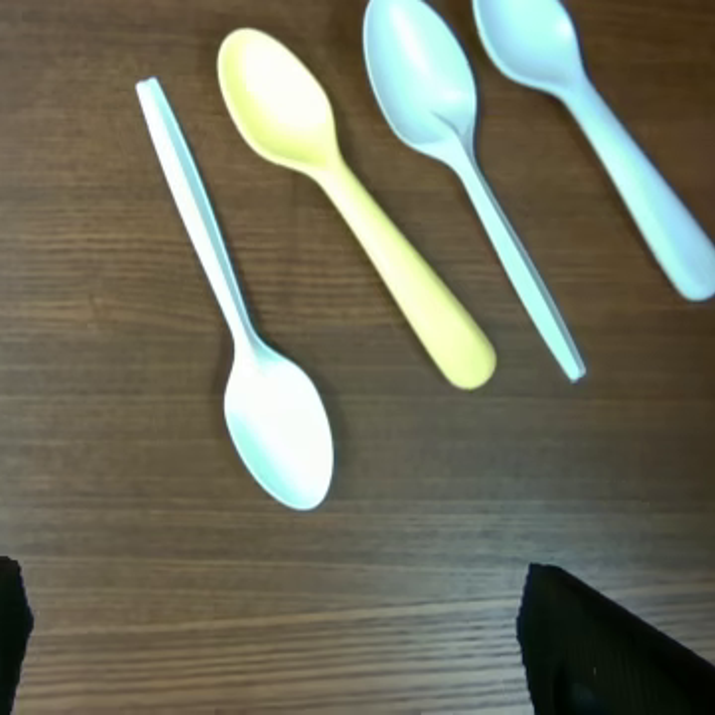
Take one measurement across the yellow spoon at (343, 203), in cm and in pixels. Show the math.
Real size: about 15.7 cm
Edge pixels: (231, 35), (466, 387)
Size in the image = sqrt((466 - 231)^2 + (387 - 35)^2) = 423 px
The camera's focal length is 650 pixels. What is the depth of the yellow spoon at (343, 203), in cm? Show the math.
Distance from the camera = focal length * real size / size in the image = 650 * 15.7 / 423 = 24.1 cm
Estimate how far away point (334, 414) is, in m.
0.257
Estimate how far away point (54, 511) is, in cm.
25.0
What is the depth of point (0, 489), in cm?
24.6
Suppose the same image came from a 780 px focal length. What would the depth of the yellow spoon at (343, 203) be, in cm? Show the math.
Distance from the camera = focal length * real size / size in the image = 780 * 15.7 / 423 = 29.0 cm
